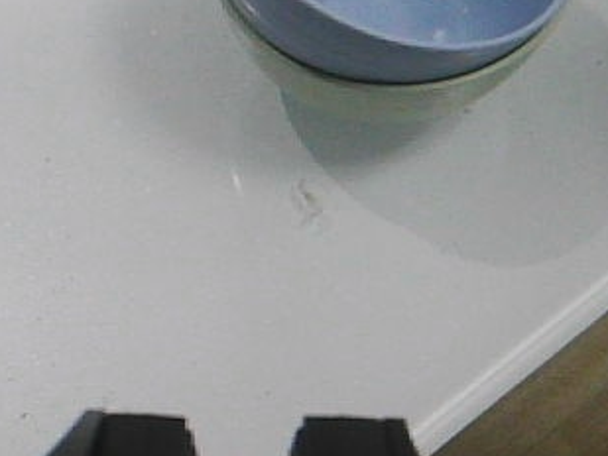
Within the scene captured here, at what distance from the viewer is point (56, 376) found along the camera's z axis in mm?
337

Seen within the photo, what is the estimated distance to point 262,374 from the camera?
33.9 cm

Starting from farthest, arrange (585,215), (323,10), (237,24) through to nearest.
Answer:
(585,215)
(237,24)
(323,10)

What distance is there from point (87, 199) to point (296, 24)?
0.367ft

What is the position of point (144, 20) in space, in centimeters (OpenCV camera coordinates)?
(-6.8, -8.8, 41.0)

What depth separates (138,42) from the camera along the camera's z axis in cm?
40.4

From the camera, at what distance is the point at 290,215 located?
0.368 meters

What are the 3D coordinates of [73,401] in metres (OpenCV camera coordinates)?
(-0.081, 0.061, 0.332)

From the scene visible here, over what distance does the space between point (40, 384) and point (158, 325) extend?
46 mm

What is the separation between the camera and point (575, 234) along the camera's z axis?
367 mm

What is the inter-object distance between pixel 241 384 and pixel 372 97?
0.359ft

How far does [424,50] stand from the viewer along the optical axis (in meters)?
0.308

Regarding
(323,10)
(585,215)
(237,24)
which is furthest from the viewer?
(585,215)

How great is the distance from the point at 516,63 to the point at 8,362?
0.678 feet

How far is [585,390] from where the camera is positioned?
3.764ft

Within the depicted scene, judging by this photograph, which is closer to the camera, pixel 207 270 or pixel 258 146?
pixel 207 270

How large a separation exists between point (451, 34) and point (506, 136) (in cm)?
4.6

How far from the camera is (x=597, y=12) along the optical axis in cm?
41.6

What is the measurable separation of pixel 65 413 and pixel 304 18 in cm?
15.7

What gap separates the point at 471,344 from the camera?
1.135 feet

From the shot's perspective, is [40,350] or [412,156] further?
[412,156]

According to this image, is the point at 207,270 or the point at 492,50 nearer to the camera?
the point at 492,50

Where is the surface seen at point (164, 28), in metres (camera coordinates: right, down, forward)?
(-0.059, -0.084, 0.409)
